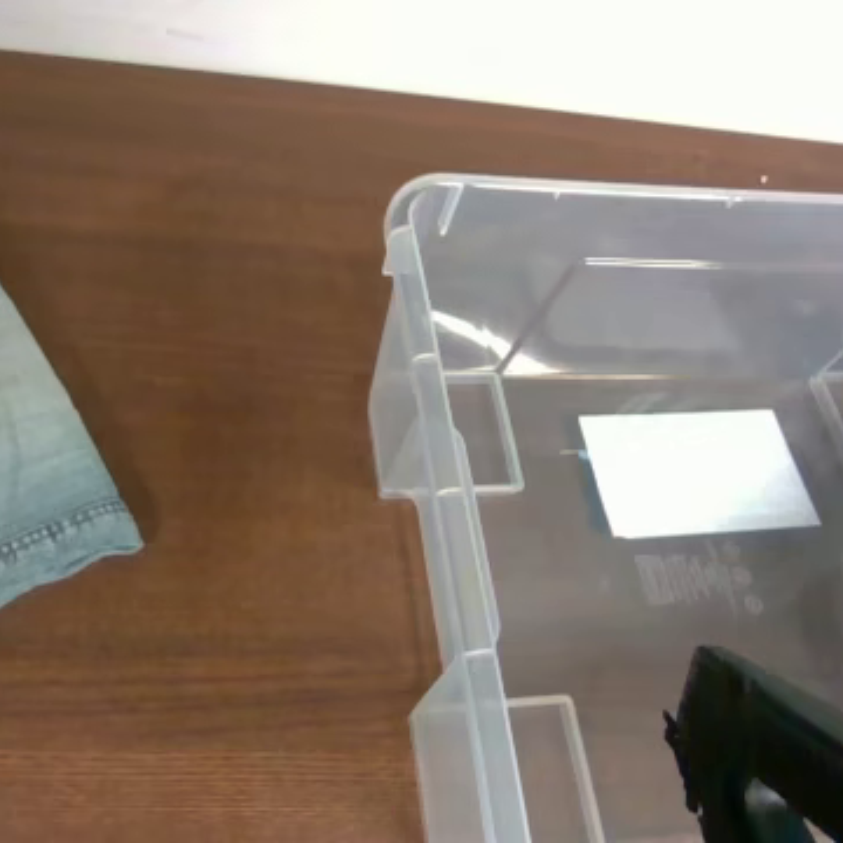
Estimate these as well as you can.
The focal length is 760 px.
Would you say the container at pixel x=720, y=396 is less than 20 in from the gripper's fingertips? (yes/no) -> yes
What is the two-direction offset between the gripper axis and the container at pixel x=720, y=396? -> 9.2 in right, 4.2 in down
